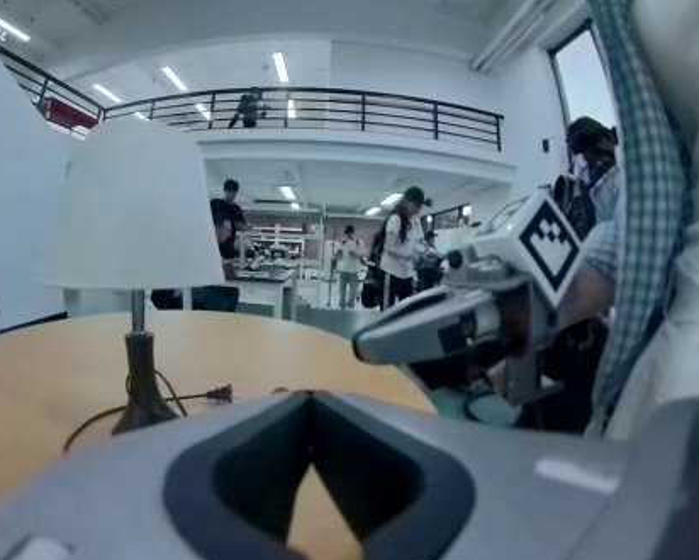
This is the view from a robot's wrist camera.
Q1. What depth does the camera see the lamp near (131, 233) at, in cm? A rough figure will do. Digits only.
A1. 15

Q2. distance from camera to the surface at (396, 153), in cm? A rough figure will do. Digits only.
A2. 347

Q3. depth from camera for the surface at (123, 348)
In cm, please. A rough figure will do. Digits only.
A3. 41

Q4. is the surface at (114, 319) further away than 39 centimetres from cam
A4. yep

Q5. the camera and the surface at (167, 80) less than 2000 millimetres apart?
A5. nope

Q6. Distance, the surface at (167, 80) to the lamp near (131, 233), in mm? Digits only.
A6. 7385

